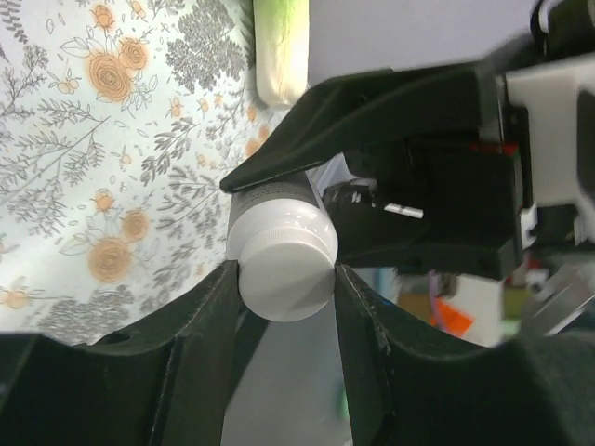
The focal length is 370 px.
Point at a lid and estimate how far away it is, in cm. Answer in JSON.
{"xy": [285, 262], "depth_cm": 13.9}
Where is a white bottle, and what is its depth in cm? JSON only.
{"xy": [282, 236], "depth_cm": 13.9}
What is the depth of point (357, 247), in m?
0.192
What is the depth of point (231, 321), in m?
0.132
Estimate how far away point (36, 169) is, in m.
0.283
